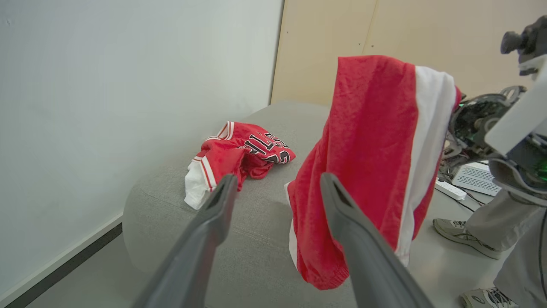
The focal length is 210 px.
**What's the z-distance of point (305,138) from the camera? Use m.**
0.674

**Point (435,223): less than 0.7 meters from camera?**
no

